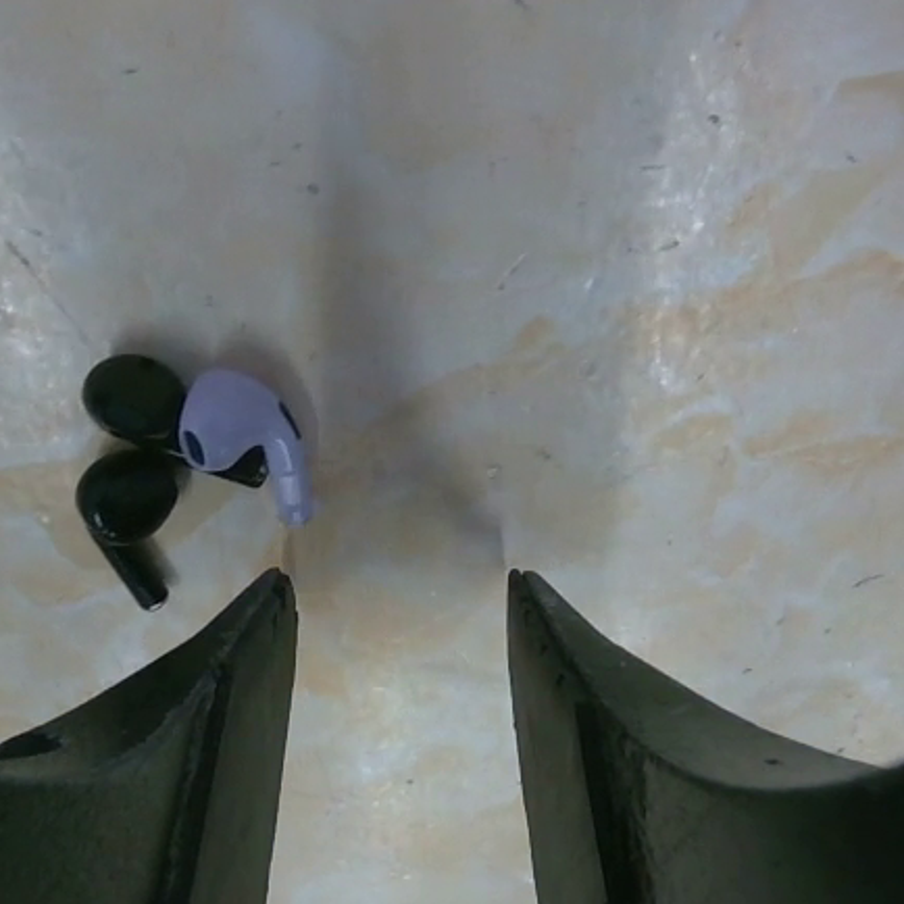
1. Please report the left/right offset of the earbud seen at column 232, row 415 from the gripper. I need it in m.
left by 0.027 meters
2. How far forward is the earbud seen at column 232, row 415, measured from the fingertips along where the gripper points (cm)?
around 0.9 centimeters
